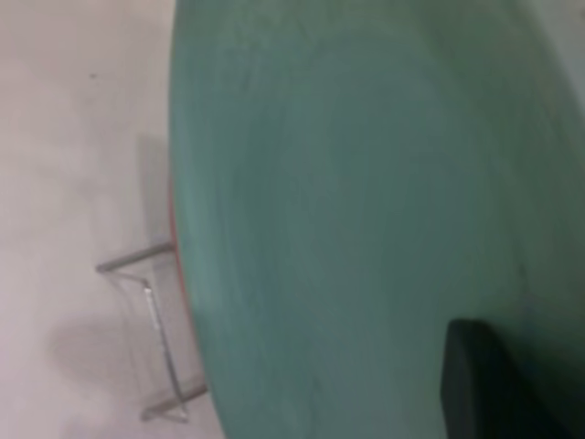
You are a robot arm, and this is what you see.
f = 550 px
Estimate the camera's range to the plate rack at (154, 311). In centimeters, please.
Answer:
33.2
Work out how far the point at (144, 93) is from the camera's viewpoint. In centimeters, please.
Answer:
35.0
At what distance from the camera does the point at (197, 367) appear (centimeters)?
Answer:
33.9
